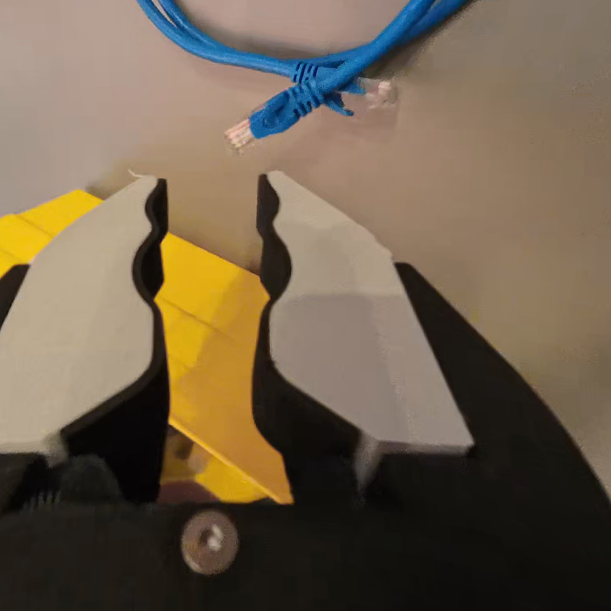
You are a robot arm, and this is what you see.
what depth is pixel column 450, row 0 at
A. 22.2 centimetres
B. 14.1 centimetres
B

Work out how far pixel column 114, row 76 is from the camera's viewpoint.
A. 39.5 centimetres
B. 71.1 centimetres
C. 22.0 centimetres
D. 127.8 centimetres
C

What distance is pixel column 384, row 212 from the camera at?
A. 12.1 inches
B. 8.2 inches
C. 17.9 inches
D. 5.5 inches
B

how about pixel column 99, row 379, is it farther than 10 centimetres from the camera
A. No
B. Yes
A

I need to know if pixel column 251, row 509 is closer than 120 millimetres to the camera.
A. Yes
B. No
A

